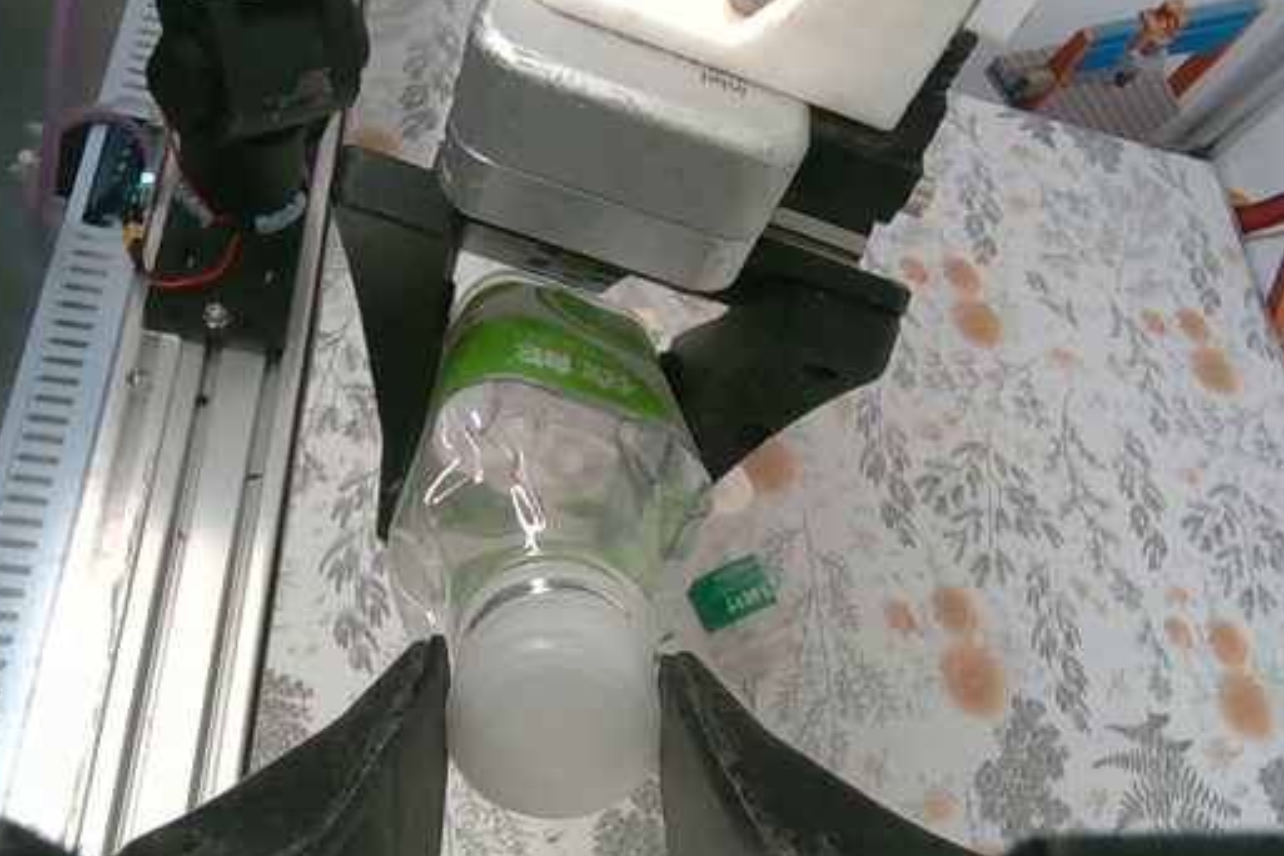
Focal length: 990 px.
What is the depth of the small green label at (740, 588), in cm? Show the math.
Physical size ≈ 3.8 cm
Edge pixels: (697, 610), (767, 575)
Size in pixels = √((767 - 697)² + (610 - 575)²) = 78 px
Distance from the camera = focal length × physical size / size in pixels = 990 × 3.8 / 78 = 48.2 cm
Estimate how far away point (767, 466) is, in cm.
57.1
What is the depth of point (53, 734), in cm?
41.3
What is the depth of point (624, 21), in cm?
11.2
